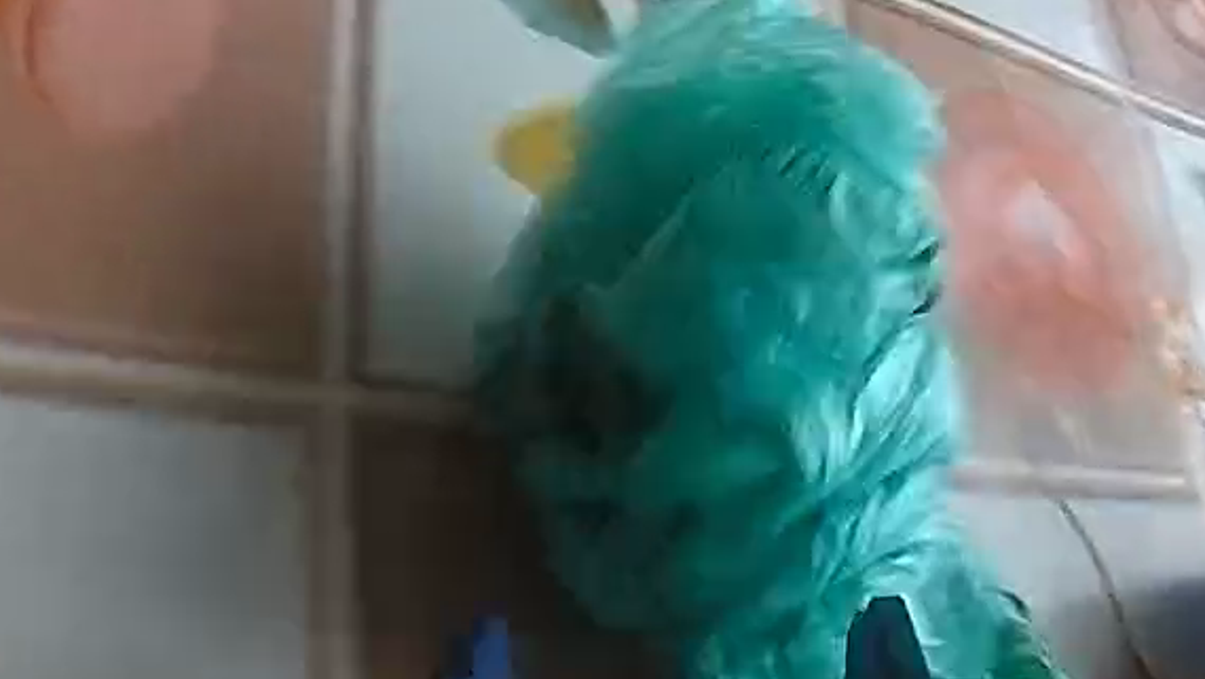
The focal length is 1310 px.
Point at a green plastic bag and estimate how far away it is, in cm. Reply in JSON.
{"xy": [717, 375], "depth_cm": 13.1}
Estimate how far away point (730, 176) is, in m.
0.135
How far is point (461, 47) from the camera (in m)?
0.191
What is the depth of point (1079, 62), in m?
0.297
